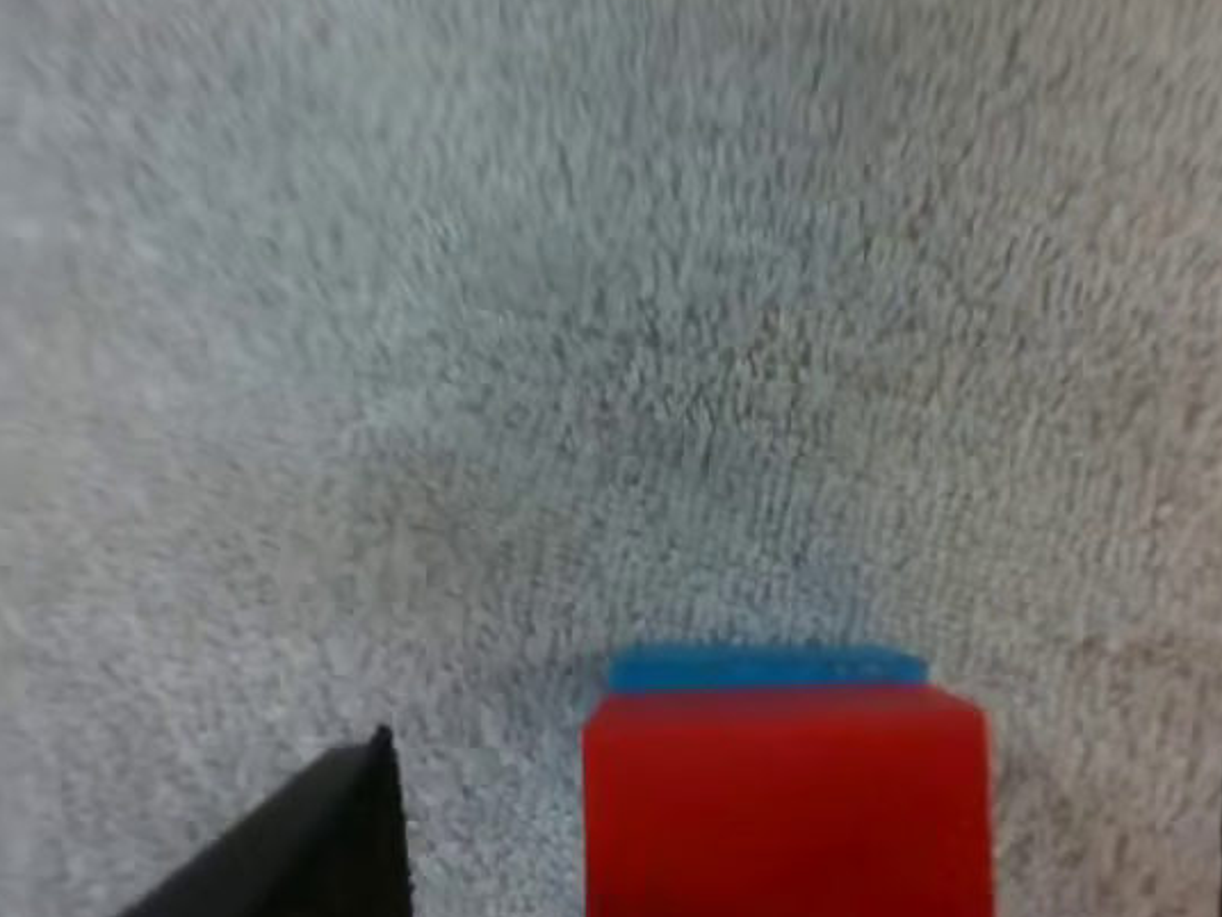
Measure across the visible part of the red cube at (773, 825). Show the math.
Physical span ≈ 3.9 cm
Opposite edges: (587, 825), (988, 825)
Apparent span = 988 − 587 = 401 px
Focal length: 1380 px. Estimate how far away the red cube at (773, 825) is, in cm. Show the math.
Distance = focal length × physical span ÷ apparent span = 1380 × 3.9 ÷ 401 = 13.4 cm
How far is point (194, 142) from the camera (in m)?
0.21
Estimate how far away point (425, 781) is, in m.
0.21
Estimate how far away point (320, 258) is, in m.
0.21
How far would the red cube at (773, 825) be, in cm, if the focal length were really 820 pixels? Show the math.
Distance = focal length × physical span ÷ apparent span = 820 × 3.9 ÷ 401 = 8.0 cm
